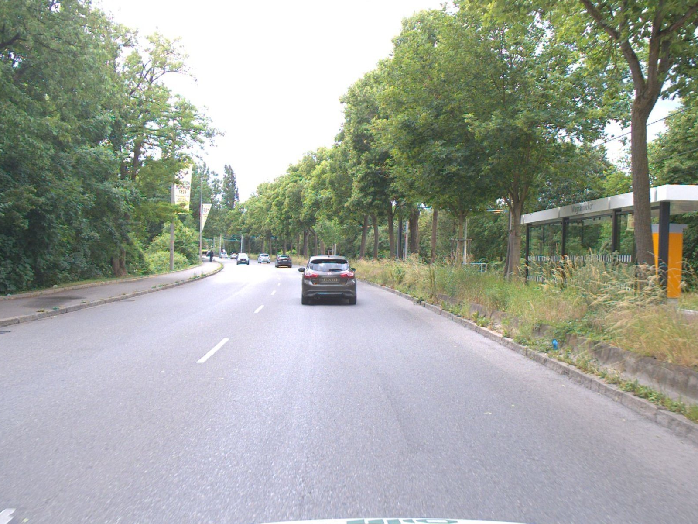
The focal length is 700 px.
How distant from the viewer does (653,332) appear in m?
8.19

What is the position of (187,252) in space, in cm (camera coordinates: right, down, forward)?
(-1746, -96, 7675)

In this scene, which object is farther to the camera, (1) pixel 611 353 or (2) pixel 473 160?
(2) pixel 473 160

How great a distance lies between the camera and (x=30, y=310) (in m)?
17.7

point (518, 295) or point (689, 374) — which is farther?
point (518, 295)

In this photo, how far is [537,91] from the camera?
16028 mm

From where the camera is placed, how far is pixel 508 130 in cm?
1648

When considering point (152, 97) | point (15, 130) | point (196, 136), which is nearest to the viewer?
point (15, 130)

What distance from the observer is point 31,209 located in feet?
69.5

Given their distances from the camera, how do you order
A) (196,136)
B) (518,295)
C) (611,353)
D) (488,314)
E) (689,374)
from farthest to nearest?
(196,136)
(488,314)
(518,295)
(611,353)
(689,374)

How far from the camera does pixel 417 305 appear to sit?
22.3 m

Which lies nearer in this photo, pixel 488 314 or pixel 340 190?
pixel 488 314

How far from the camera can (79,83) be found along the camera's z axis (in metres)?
18.7

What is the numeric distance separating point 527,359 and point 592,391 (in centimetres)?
254

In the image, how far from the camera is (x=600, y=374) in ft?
28.1

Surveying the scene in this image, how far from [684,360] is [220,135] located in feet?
110

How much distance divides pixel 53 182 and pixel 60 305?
22.2 feet

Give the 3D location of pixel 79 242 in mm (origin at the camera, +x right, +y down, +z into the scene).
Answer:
(-11660, -809, 30792)

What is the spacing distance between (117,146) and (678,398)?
3084 cm

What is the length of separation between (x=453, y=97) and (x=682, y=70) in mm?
7185

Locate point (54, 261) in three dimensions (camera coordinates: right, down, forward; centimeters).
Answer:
(-1094, -1, 2646)

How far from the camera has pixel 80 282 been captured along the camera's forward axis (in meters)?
28.7

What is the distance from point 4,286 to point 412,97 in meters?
13.8
